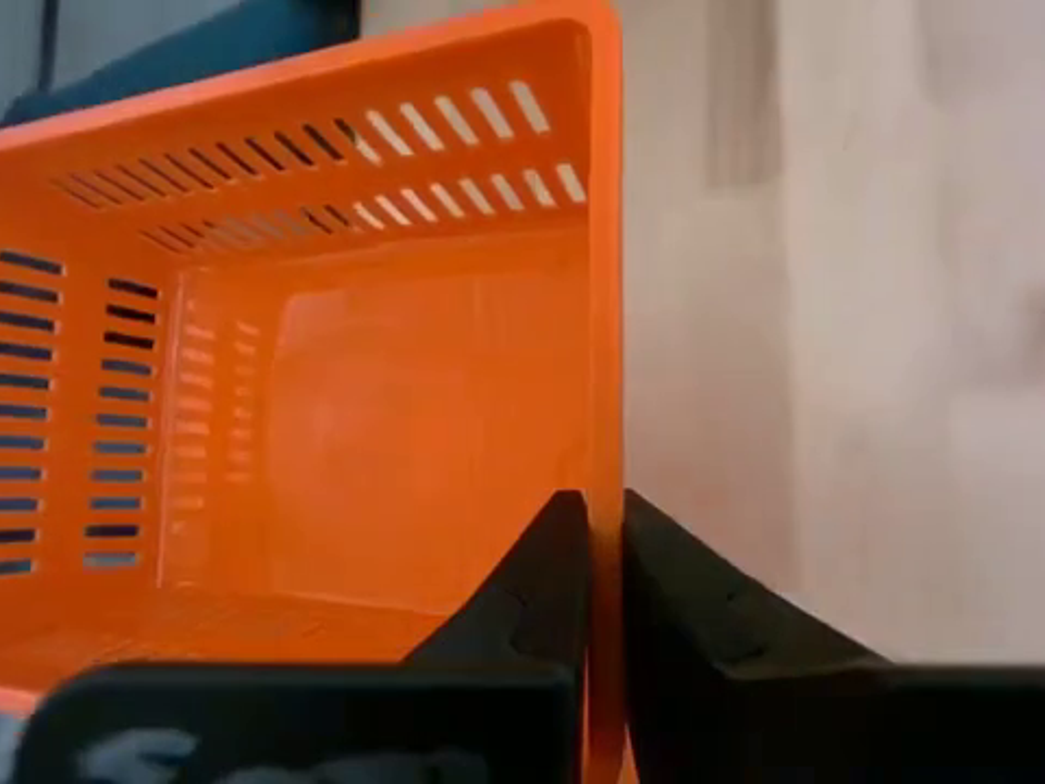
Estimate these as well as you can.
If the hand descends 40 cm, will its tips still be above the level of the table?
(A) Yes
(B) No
(B) No

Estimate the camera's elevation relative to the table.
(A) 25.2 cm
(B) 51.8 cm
(A) 25.2 cm

